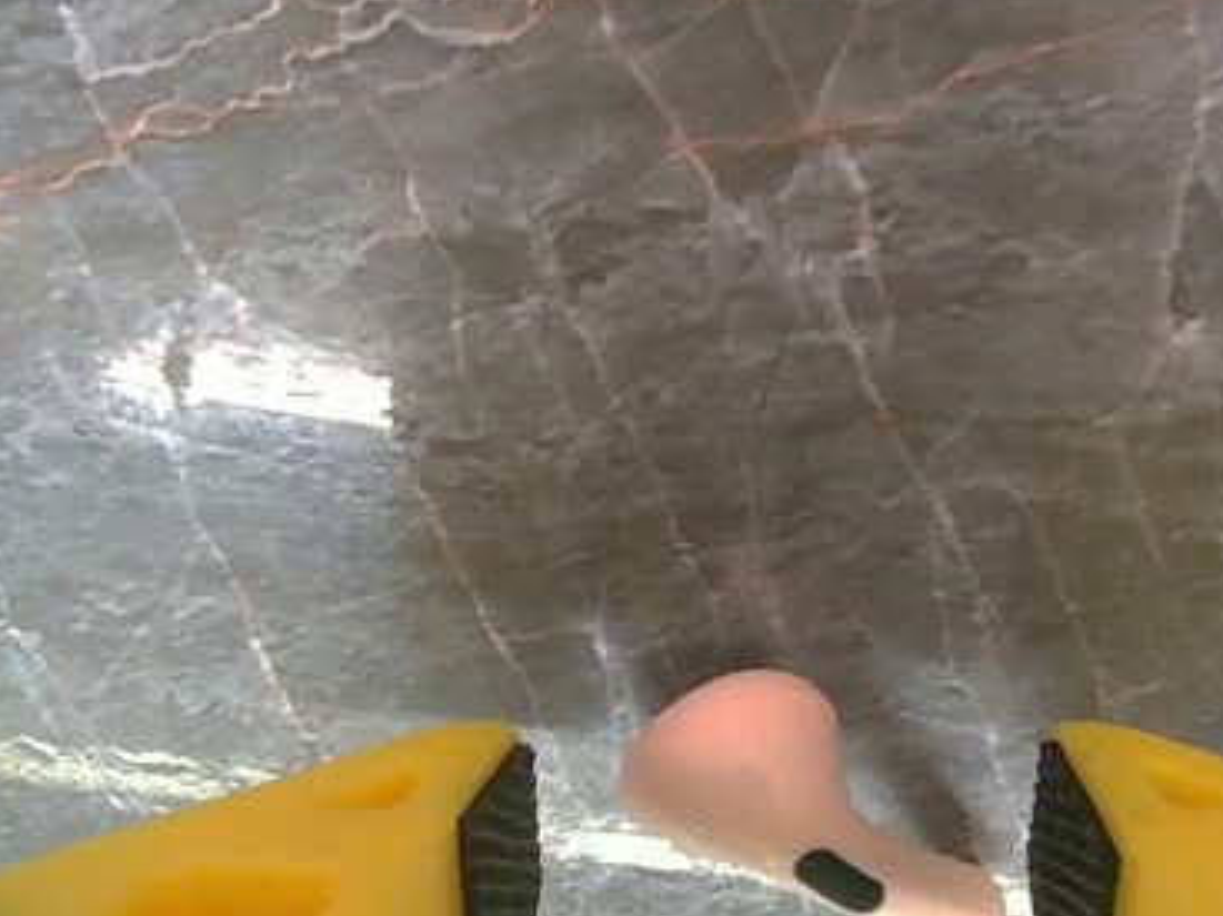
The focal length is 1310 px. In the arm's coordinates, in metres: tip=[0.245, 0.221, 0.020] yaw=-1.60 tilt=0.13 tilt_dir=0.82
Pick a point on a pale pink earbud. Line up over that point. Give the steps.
Pale pink earbud: pixel (734, 777)
Where the gripper would land: (785, 782)
Error right in the image ≈ -0.004 m
Error up in the image ≈ 0.003 m
Image right, in the arm's axes = (cos(yaw), sin(yaw)) = (cos(-1.60), sin(-1.60)) = (-0.029, -1.000)
Image up, in the arm's axes = (-sin(yaw), cos(yaw)) = (1.000, -0.029)
Move = error right × image right + error up × image up = -0.004 × (-0.029, -1.000) + 0.003 × (1.000, -0.029) = (0.003, 0.004) m
New position = tip + move = (0.245, 0.221) + (0.003, 0.004) = (0.248, 0.225) m
Distance to move = √(0.003² + 0.004²) = 0.005 m
Already lined up (within 0.02 m)? 0.005 < 0.02, so yes
